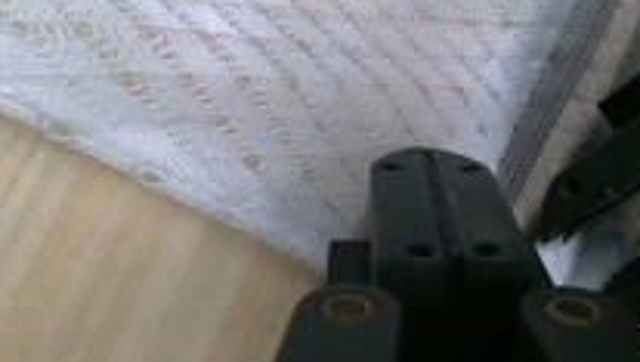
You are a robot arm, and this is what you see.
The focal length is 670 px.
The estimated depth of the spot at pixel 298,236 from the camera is 106 mm.
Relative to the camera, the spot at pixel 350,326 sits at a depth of 63 mm.
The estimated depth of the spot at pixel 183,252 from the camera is 103 mm.
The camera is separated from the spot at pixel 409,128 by 111 mm.
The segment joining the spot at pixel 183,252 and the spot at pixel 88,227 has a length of 14 mm.
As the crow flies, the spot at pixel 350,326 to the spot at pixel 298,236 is 44 mm.
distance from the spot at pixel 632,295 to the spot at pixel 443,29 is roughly 53 mm
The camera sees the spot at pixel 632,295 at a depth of 100 mm.
